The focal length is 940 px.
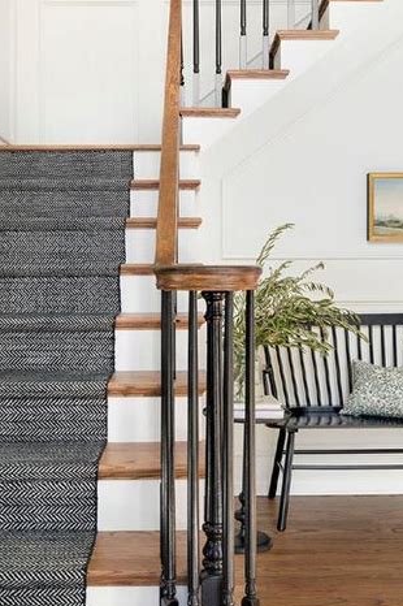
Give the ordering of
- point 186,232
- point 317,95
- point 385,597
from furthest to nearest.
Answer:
point 317,95, point 186,232, point 385,597

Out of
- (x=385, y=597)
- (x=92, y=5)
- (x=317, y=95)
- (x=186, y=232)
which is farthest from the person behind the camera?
(x=92, y=5)

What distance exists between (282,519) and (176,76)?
1910 millimetres

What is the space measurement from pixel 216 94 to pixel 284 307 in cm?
152

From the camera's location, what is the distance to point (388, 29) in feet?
15.4

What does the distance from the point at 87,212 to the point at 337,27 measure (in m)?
1.62

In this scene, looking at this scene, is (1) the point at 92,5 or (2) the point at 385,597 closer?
(2) the point at 385,597

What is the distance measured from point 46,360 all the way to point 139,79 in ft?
9.69

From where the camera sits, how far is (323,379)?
15.3 ft

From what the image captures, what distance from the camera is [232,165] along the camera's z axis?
4.80 meters

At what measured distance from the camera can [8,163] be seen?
441cm

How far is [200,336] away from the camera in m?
3.53

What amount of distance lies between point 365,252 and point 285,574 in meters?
1.96

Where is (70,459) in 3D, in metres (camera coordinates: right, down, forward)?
(-0.36, 0.43, 2.62)

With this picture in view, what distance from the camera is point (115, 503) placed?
8.42 ft

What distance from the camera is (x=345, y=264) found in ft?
16.0

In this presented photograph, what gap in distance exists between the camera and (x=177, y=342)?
3279 millimetres

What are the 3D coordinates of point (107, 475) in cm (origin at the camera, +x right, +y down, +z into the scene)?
(-25, 46, 254)

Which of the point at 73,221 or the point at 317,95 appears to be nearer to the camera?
the point at 73,221

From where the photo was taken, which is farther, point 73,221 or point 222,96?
point 222,96

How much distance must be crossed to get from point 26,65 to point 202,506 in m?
3.71

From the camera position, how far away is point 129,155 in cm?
447

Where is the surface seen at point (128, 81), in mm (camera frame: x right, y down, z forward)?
(-450, -1358, 5709)
